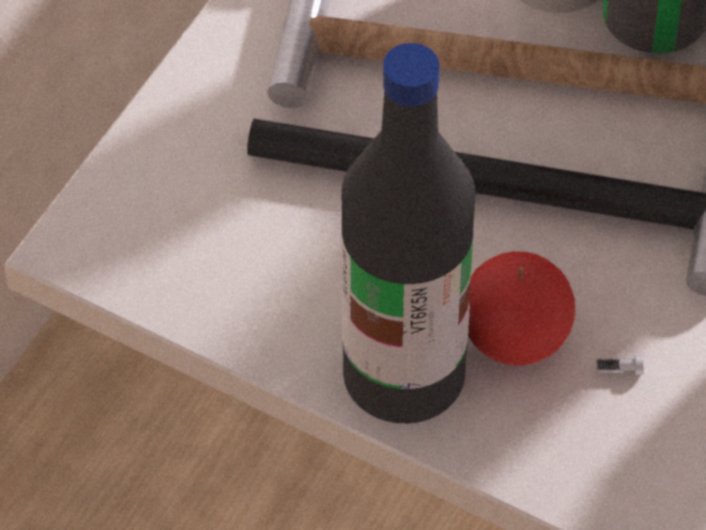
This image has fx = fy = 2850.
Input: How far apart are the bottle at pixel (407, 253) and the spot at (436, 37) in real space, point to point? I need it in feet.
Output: 1.1 ft
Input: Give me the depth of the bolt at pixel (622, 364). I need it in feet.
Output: 5.8 ft
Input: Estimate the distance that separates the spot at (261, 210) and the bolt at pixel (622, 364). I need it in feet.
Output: 0.8 ft
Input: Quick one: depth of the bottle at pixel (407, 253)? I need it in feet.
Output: 5.2 ft
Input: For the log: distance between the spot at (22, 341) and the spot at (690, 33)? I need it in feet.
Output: 2.9 ft
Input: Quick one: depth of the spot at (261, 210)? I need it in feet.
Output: 6.0 ft
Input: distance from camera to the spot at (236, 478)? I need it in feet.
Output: 8.2 ft
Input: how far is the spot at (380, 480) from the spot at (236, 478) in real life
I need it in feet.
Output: 0.4 ft
